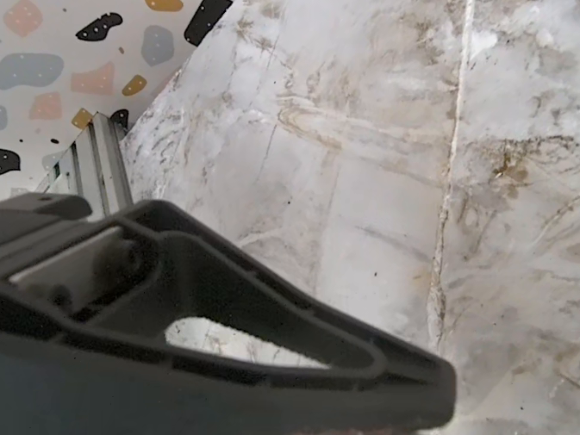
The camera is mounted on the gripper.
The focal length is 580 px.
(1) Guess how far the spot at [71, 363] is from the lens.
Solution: Somewhere near 8.8 cm.
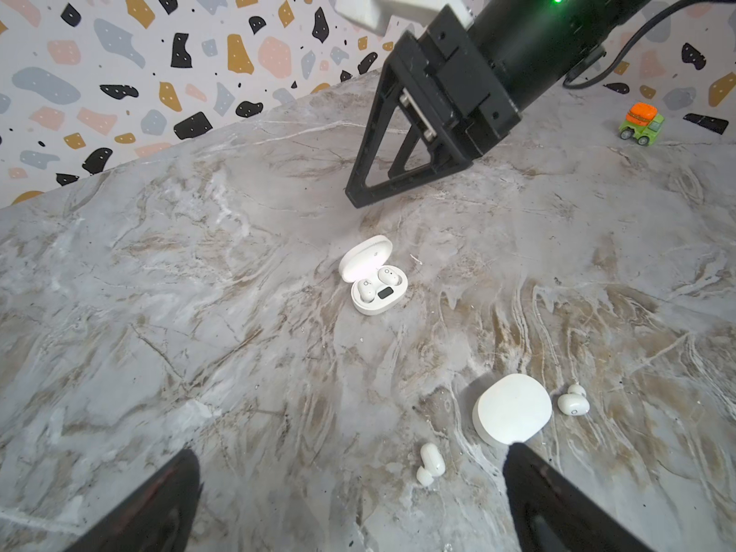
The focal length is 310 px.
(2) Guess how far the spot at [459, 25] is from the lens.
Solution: Somewhere near 15.8 cm.
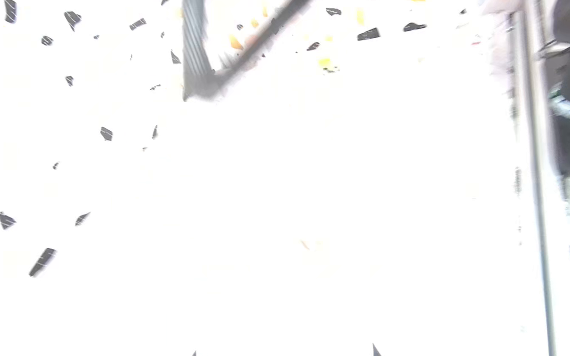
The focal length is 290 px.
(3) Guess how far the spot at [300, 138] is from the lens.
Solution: Somewhere near 49.6 cm.
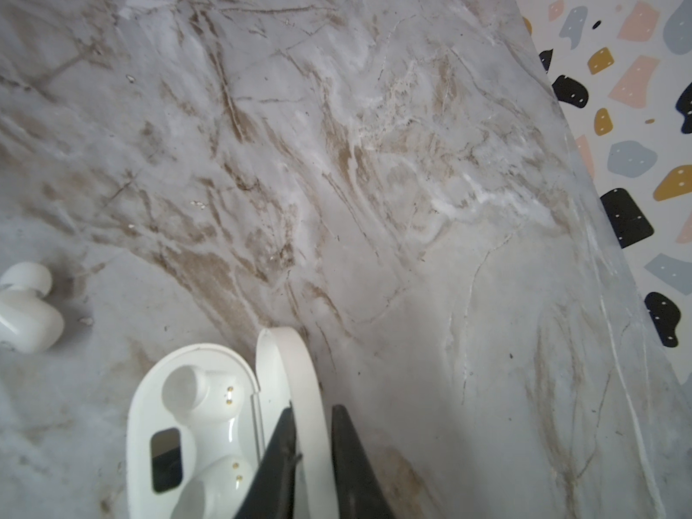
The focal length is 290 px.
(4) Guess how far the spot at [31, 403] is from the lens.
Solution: Somewhere near 8.2 cm.
